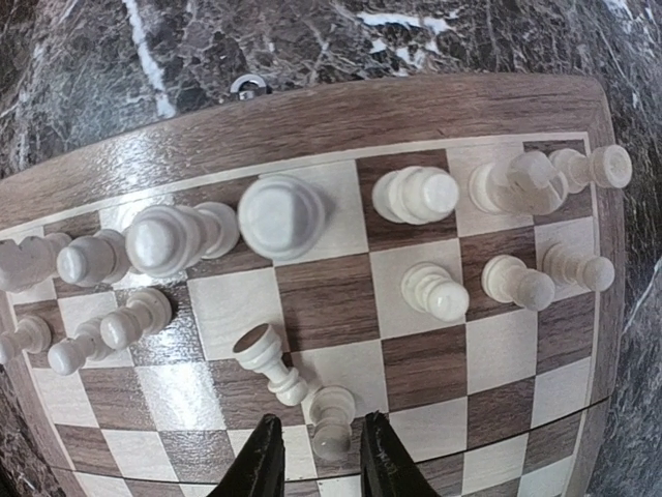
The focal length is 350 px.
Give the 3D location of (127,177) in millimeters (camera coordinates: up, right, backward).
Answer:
(25, -67, -109)

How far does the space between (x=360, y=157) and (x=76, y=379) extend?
14.3 cm

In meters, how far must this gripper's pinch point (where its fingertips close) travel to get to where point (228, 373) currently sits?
0.042

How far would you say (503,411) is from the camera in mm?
119

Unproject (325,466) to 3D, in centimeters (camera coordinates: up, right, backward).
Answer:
(-8.5, 0.2, -12.2)

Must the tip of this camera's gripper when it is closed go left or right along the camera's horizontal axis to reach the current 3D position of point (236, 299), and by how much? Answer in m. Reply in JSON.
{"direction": "left", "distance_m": 0.028}

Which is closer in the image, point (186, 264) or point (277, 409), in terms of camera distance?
point (186, 264)

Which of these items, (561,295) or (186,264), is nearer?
(186,264)

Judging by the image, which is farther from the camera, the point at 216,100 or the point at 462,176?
the point at 216,100

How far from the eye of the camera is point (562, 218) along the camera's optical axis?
0.363 ft

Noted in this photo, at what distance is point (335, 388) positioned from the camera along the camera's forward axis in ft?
0.382

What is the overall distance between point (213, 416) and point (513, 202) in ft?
0.407

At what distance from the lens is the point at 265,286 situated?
0.113m

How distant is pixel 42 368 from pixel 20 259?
0.067 metres

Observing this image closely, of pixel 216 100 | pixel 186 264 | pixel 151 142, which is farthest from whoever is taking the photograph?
pixel 216 100

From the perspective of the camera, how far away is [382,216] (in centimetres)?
11.1

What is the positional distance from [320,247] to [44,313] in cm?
11.7

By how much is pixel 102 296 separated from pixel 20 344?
1.67 inches

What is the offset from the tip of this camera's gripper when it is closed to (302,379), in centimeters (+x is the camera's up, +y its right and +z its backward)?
(0.9, -0.7, -1.9)

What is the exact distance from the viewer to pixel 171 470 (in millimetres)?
123

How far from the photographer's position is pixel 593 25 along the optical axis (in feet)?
0.403

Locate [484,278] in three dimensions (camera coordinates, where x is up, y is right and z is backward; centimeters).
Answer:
(-1.0, 5.5, -11.1)

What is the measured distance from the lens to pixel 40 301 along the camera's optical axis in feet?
0.374

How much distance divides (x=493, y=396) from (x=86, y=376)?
16.4 centimetres

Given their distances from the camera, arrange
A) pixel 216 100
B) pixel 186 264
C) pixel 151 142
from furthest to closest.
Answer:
pixel 216 100 > pixel 151 142 > pixel 186 264

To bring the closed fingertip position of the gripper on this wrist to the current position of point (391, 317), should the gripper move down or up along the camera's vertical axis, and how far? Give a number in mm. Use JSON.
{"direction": "up", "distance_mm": 30}

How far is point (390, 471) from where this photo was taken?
2.52 inches
